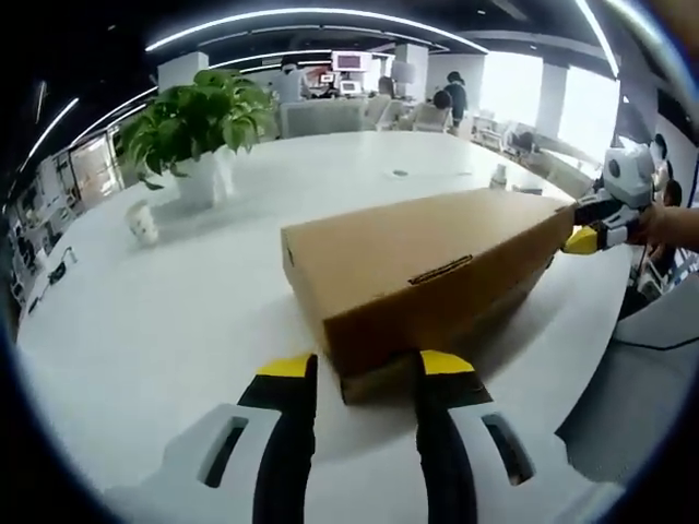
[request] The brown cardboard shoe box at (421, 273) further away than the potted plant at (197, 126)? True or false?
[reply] false
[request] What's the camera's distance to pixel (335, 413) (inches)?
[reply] 6.6
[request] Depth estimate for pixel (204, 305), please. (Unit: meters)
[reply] 0.245
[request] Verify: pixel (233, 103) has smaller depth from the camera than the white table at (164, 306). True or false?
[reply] false
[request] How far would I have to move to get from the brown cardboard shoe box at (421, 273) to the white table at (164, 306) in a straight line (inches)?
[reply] 13.3
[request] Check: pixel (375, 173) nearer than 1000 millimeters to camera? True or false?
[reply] true
